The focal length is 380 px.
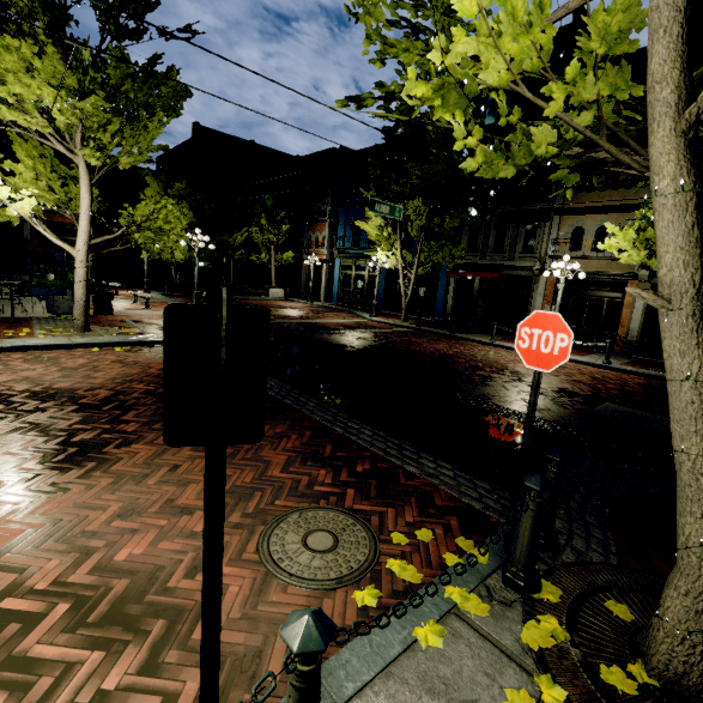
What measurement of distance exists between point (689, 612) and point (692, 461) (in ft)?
2.81

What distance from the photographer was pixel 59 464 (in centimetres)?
427

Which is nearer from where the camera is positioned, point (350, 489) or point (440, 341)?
point (350, 489)

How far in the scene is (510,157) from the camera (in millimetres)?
2369

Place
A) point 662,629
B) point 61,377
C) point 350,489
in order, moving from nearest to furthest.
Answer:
point 662,629 < point 350,489 < point 61,377

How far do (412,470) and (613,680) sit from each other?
2710 mm

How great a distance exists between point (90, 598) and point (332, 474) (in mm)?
2427

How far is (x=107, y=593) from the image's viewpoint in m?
2.70

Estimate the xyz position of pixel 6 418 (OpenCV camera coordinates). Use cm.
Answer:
(-465, 90, 528)

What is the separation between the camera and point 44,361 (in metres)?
8.13

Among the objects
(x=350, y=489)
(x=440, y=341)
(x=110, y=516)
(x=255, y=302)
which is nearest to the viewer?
(x=110, y=516)

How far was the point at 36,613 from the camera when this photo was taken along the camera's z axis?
251 cm

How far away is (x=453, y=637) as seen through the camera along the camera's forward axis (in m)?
2.40

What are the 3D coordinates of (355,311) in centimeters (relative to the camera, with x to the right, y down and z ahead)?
(26, -253, 2431)

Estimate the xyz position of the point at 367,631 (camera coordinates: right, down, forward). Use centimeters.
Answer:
(7, 122, 169)

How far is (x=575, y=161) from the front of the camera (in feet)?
7.29

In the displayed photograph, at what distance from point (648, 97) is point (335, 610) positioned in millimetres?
3704

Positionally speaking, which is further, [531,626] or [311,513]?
[311,513]

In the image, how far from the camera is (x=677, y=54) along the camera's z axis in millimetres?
1932

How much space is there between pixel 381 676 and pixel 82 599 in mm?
2045

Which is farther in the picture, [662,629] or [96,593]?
[96,593]

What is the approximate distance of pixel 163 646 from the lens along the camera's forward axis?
93.1 inches

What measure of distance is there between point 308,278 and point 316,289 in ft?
4.98
